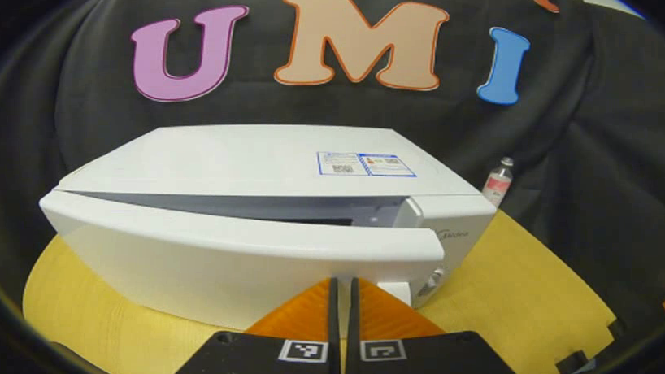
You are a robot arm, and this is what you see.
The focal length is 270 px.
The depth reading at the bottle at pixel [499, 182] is 0.519m.
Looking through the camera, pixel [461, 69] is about 0.498m away.
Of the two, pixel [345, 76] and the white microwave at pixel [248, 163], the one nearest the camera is the white microwave at pixel [248, 163].
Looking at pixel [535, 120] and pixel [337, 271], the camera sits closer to pixel [337, 271].
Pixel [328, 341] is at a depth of 0.080m.
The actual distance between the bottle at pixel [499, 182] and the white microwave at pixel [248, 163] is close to 0.556m.
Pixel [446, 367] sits 0.055m from the camera.
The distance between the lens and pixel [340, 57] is 0.462m.
